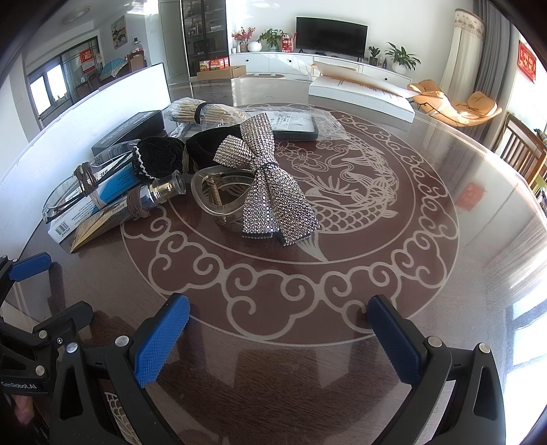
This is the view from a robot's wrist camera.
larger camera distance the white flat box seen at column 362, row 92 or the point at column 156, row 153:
the white flat box seen at column 362, row 92
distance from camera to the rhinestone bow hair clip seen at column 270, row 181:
102 millimeters
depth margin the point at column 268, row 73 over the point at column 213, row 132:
2126 millimeters
